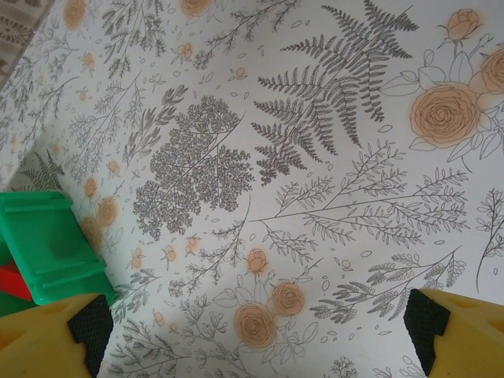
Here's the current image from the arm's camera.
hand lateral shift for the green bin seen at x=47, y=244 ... left: 21.1 cm
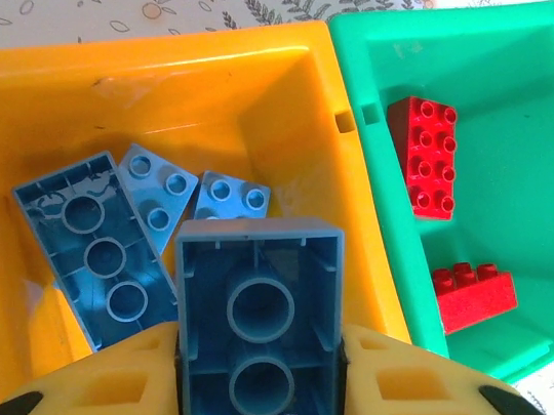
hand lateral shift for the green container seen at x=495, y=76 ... right: 11.9 cm
